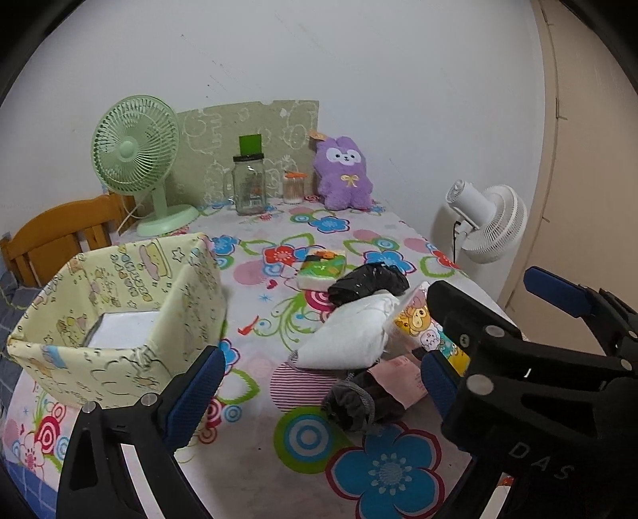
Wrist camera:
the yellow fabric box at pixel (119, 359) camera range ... 8.8 cm
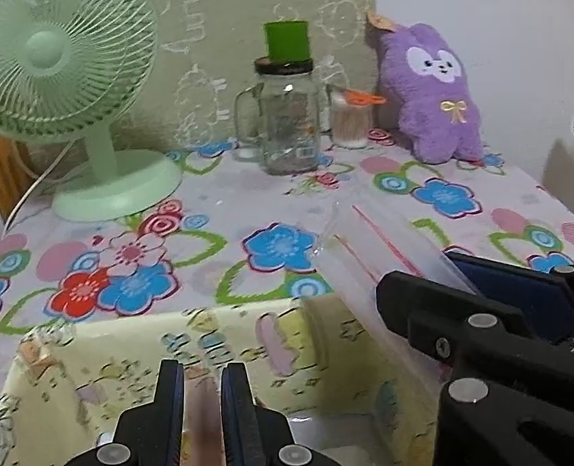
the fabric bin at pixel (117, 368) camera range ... 18.2 cm
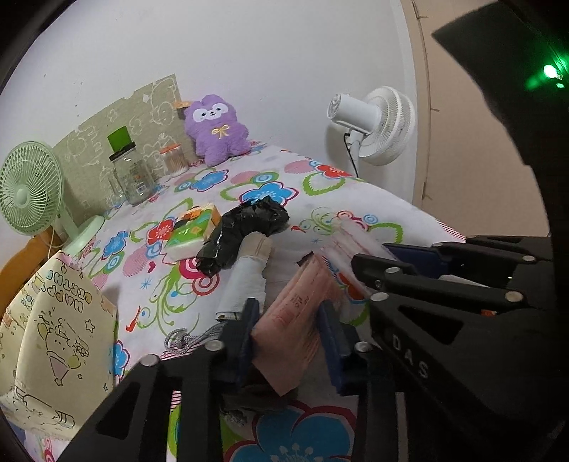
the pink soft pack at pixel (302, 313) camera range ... 10.9 cm
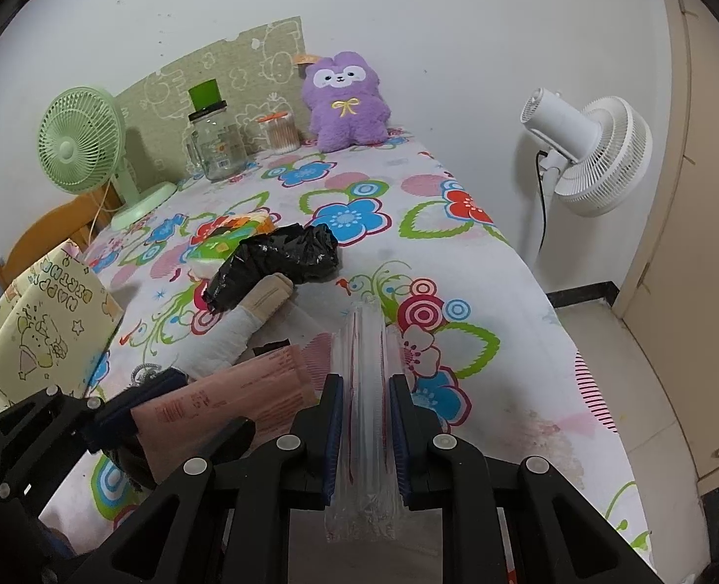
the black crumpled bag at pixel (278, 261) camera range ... 19.5 cm
